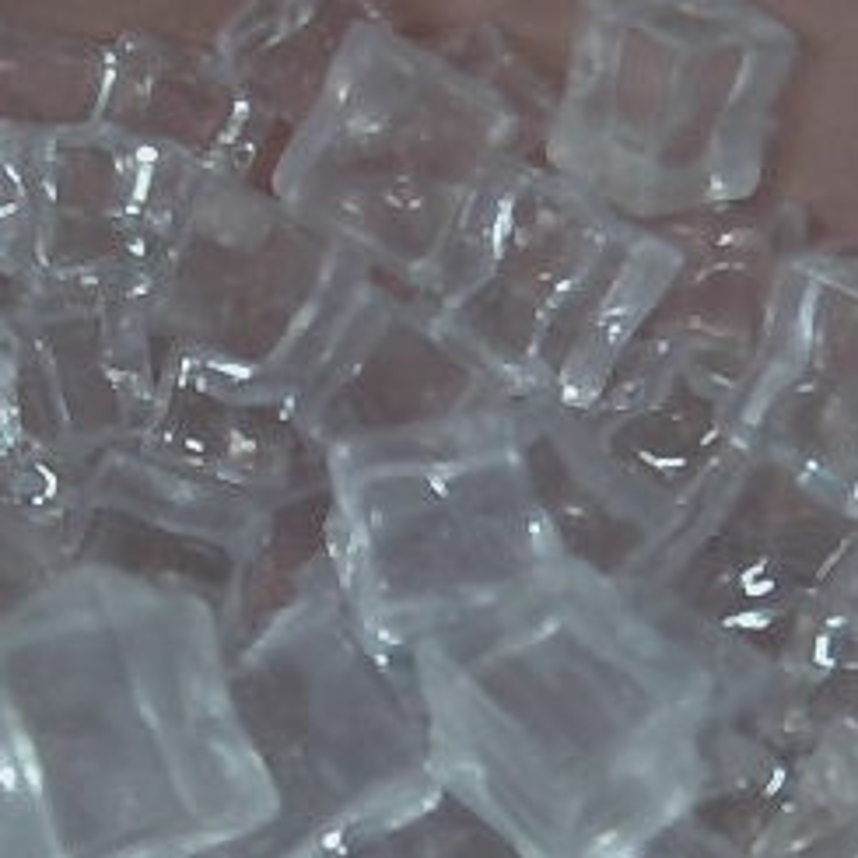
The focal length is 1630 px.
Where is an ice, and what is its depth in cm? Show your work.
Location: (681, 68)
Opposite edges: (568, 68), (772, 119)
Span in pixels = sqrt((772 - 568)^2 + (119 - 68)^2) = 210 px
Physical span: about 2.7 cm
Depth = focal length * physical span / span in pixels = 1630 * 2.7 / 210 = 21.0 cm
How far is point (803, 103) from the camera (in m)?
0.21
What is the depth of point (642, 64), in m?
0.21
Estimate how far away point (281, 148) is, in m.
0.21
